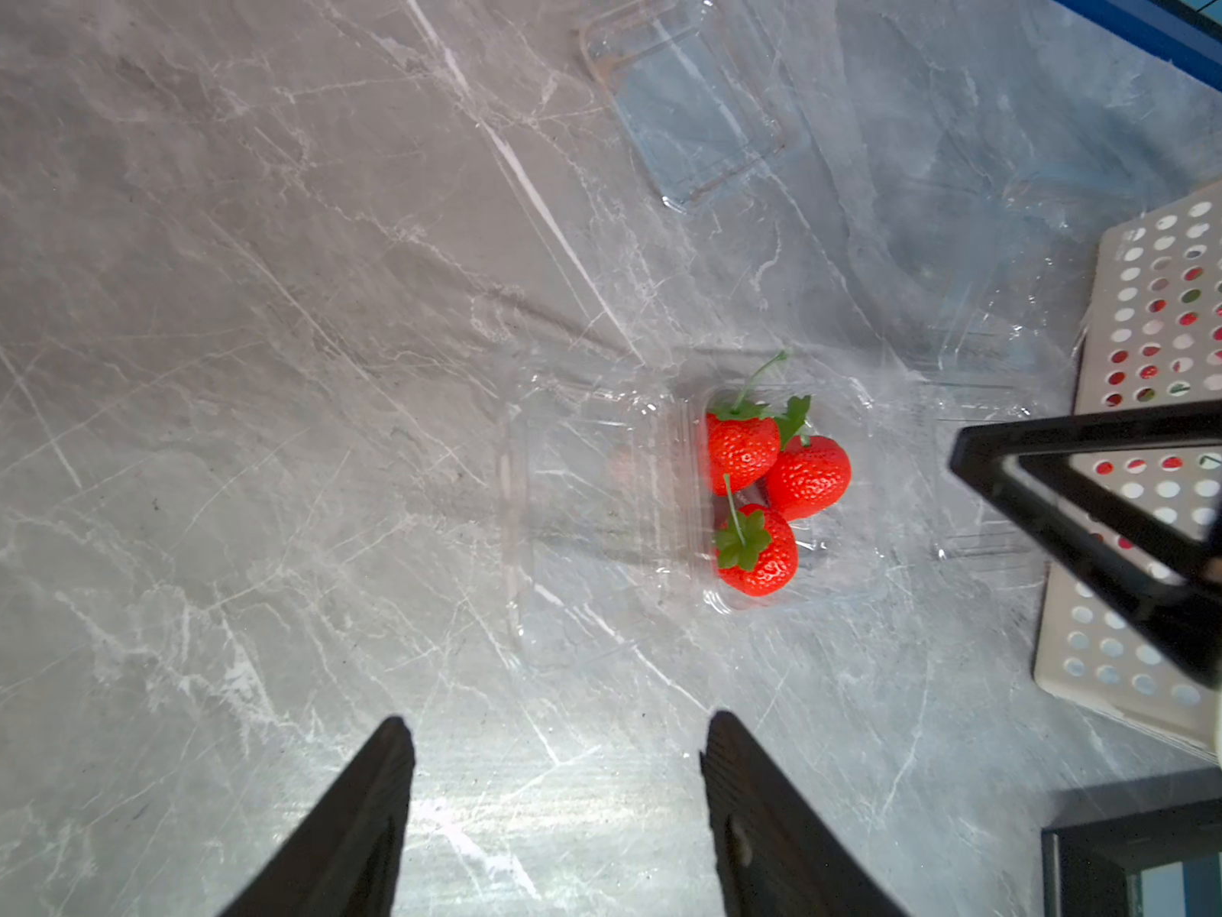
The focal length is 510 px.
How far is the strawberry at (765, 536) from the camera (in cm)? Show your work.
Actual size: about 3.6 cm
Edges: (716, 536), (793, 536)
Apparent size = 793 - 716 = 77 px
Distance = focal length * actual size / apparent size = 510 * 3.6 / 77 = 23.8 cm
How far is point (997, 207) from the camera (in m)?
0.351
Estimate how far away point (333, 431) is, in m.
0.219
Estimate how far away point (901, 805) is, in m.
0.285
